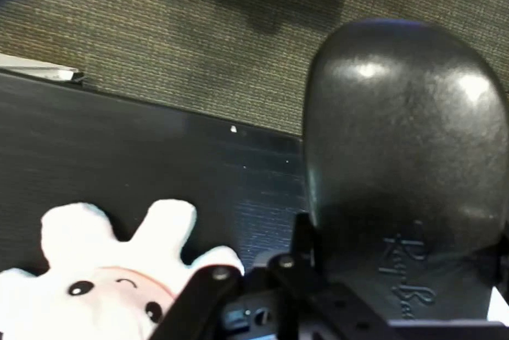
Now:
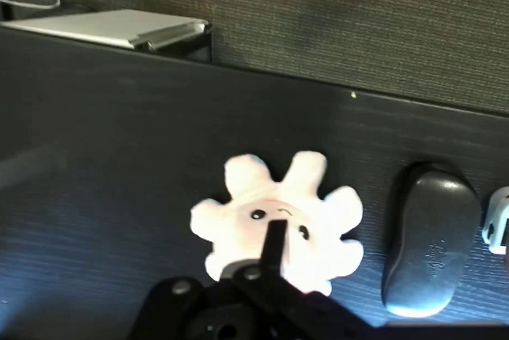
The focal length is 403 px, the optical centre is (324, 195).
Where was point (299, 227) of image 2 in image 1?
[147, 304]
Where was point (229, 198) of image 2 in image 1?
[45, 267]
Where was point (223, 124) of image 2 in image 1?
[42, 159]
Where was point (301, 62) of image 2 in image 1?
hidden
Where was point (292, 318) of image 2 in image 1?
on the gripper
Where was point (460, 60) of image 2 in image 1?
hidden
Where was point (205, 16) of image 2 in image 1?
[76, 64]
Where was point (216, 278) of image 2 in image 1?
out of view
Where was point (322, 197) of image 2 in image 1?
[188, 262]
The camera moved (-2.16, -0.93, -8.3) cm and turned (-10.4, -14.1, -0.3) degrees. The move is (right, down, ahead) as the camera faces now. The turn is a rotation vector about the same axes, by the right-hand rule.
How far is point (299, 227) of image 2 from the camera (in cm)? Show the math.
Match in image 1: (147, 304)
Lens distortion: small
Without the rotation = (147, 304) rotated by (10.4, 14.1, 0.3) degrees = (259, 223)
Parallax in x = 259 - 299 = -40 px
Pixels from centre = 259 - 324 = -65 px
Depth = (focal length * move right - pixels from centre * move ahead) / parallax = (403 * (-2.16) - (-65) * (-8.3)) / (-40) = (-870.48 - 539.5) / (-40) = -1409.98 / (-40) = 35.2 cm
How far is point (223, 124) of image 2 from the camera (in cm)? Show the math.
Match in image 1: (42, 159)
Lens distortion: small
Without the rotation = (42, 159) rotated by (10.4, 14.1, 0.3) degrees = (165, 91)
Parallax in x = 165 - 223 = -58 px
Pixels from centre = 165 - 324 = -159 px
Depth = (focal length * move right - pixels from centre * move ahead) / parallax = (403 * (-2.16) - (-159) * (-8.3)) / (-58) = (-870.48 - 1319.7) / (-58) = -2190.18 / (-58) = 37.8 cm
